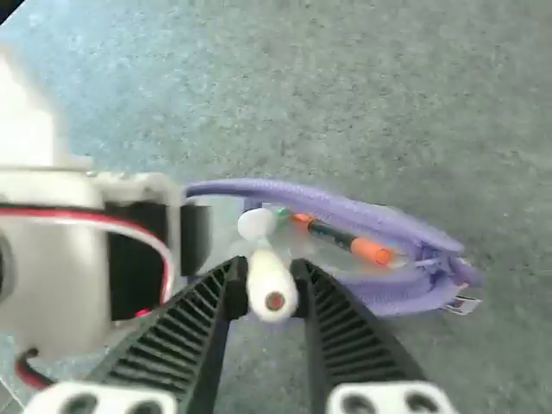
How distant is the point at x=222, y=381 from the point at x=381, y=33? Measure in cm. roughly 35.1 cm
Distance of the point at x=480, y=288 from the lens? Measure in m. It's roughly 0.294 m from the lens.
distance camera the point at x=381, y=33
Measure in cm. Looks like 38.3 cm.
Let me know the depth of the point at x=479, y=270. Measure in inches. It's roughly 11.7 in from the lens.
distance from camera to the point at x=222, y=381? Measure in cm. Depth: 31.6 cm.
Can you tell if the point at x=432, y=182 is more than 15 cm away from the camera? yes
